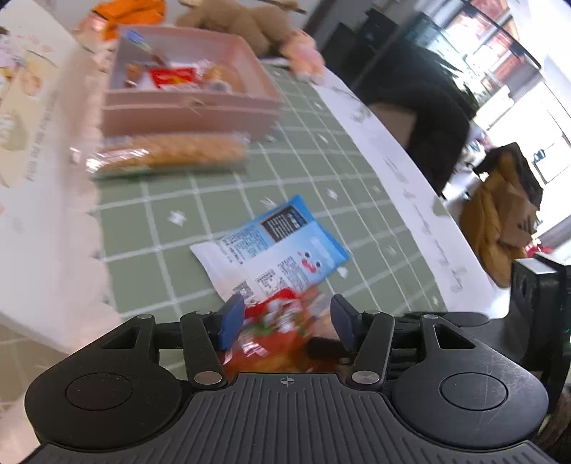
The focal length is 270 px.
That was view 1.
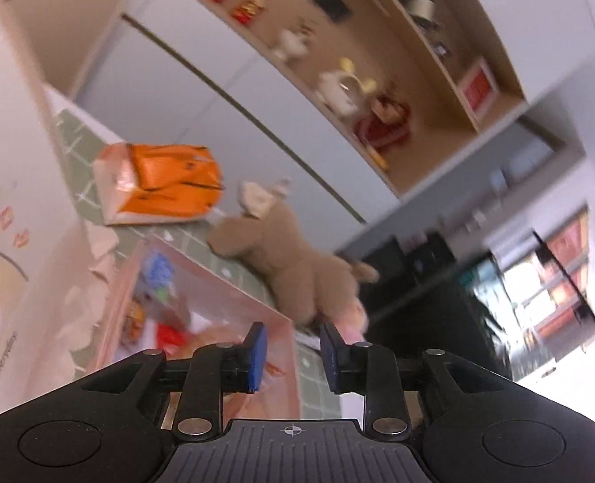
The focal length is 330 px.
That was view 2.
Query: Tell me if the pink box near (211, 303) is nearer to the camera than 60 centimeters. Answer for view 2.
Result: Yep
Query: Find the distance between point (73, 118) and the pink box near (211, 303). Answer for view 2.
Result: 31.3 centimeters
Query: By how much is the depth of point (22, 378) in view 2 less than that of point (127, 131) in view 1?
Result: 7.3 centimeters
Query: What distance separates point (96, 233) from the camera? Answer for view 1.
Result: 18.7 centimeters
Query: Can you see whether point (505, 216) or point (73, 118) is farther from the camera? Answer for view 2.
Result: Point (505, 216)
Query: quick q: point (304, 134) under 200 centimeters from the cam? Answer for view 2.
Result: Yep
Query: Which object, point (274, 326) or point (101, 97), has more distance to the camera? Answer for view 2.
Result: Point (101, 97)
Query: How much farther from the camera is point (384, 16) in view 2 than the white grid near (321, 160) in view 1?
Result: 70.7 centimeters
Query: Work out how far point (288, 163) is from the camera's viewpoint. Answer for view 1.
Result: 33.3 centimeters
